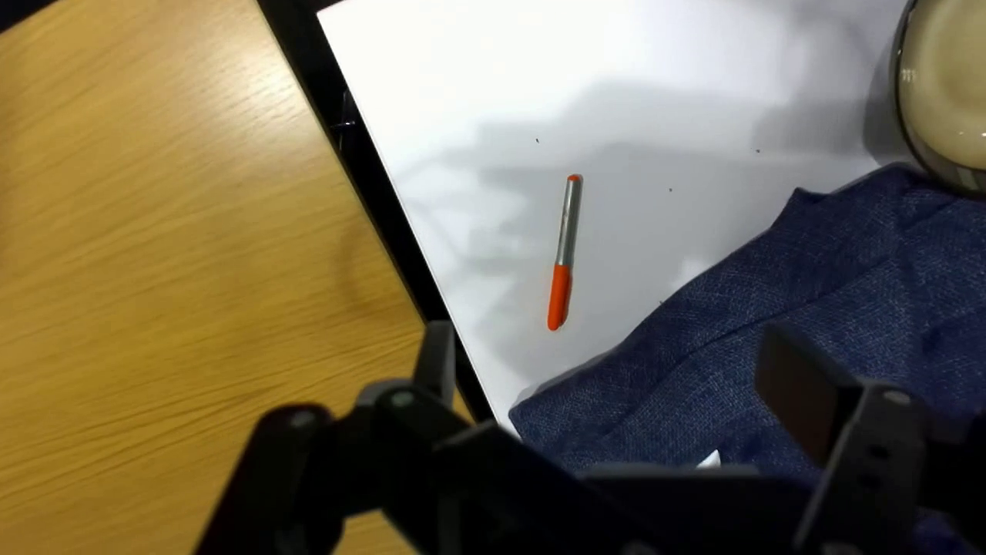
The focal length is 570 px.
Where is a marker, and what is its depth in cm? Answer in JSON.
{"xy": [573, 187], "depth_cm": 46.3}
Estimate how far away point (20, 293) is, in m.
0.496
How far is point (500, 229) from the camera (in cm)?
48.4
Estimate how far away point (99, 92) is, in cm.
42.8
